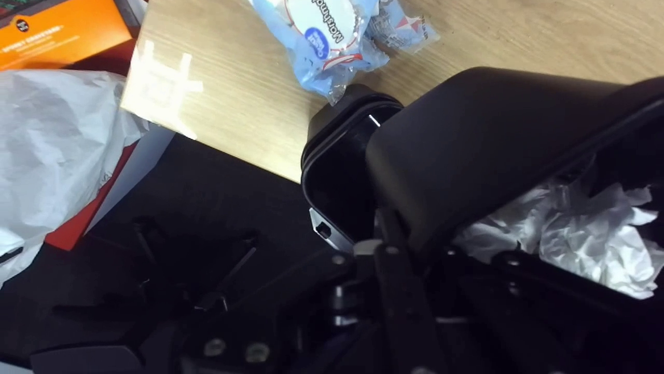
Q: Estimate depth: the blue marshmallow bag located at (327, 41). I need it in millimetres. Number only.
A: 429
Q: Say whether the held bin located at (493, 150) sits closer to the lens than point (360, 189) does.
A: yes
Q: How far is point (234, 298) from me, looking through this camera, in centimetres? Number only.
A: 163.5
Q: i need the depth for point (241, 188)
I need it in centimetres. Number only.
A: 144.1
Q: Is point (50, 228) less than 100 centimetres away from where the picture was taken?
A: yes
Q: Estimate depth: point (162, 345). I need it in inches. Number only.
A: 39.6
